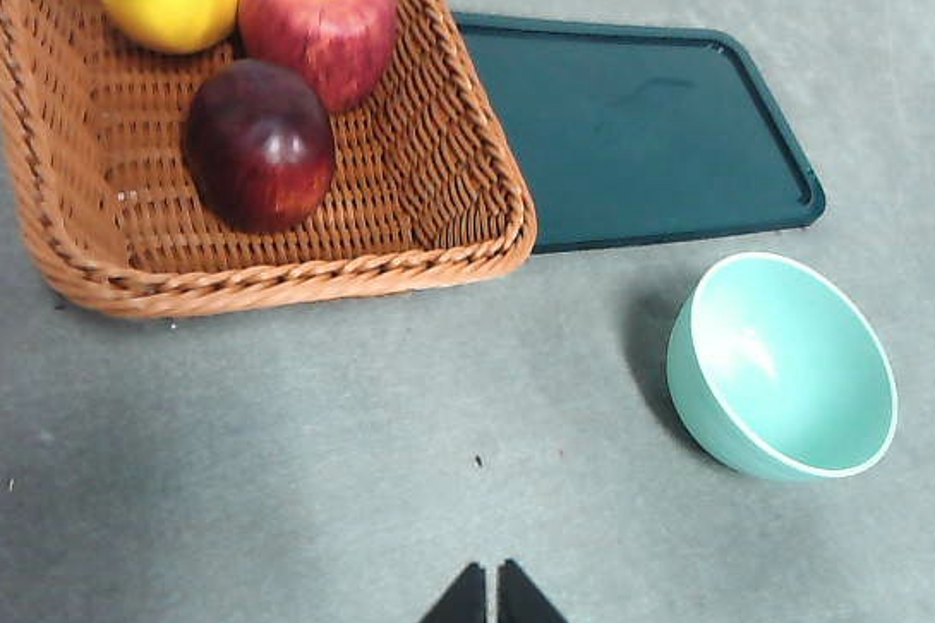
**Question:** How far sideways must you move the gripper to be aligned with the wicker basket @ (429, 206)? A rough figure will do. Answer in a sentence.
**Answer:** The left-right offset of the wicker basket @ (429, 206) with respect to the end effector is 3 centimetres to the left.

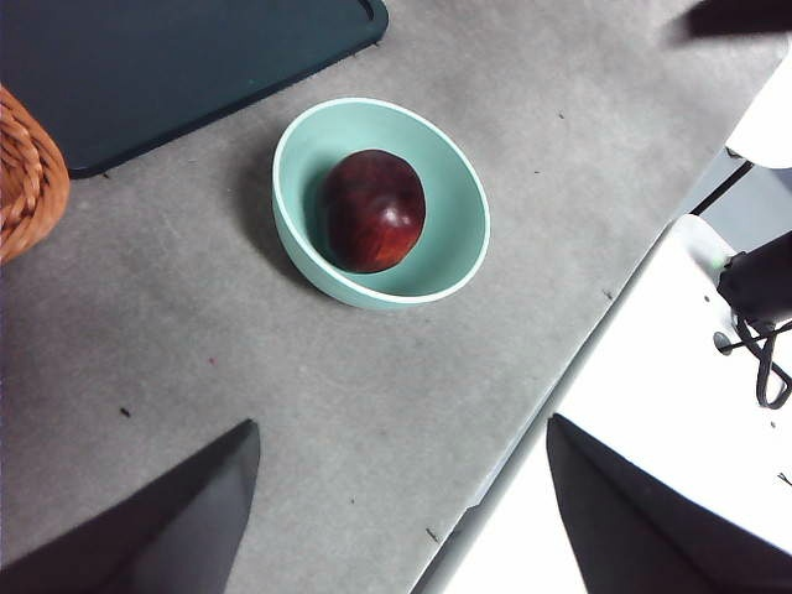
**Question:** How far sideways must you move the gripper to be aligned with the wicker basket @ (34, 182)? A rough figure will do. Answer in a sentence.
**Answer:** The left-right offset of the wicker basket @ (34, 182) with respect to the end effector is 14 centimetres to the left.

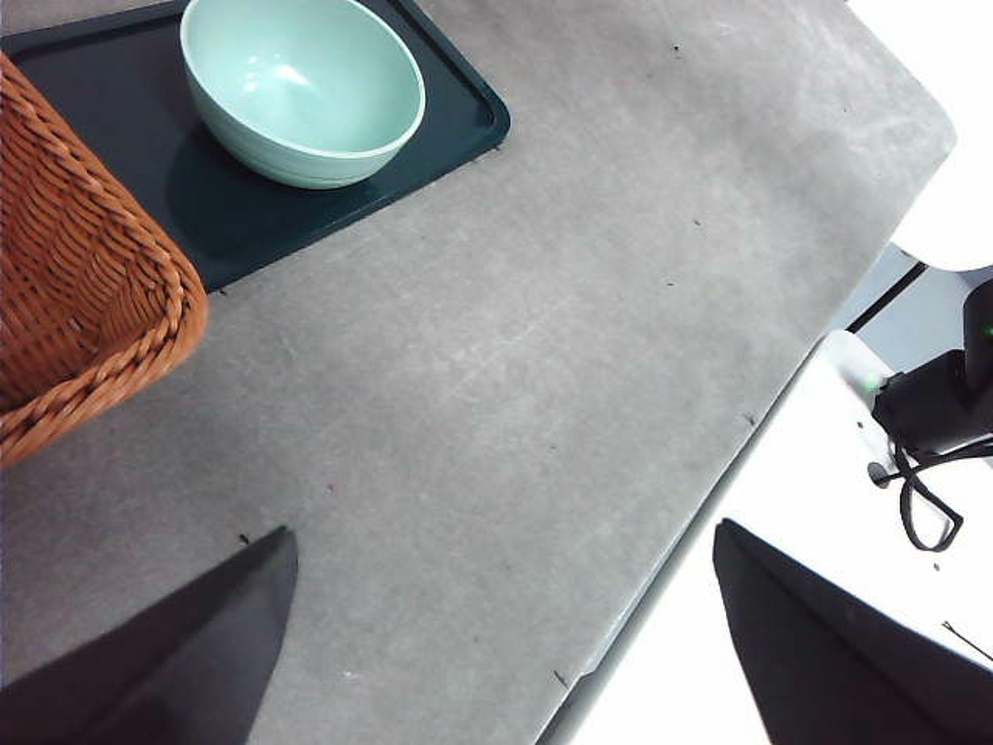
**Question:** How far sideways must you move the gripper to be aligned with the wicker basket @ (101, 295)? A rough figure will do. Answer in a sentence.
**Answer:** The left-right offset of the wicker basket @ (101, 295) with respect to the end effector is 17 centimetres to the left.

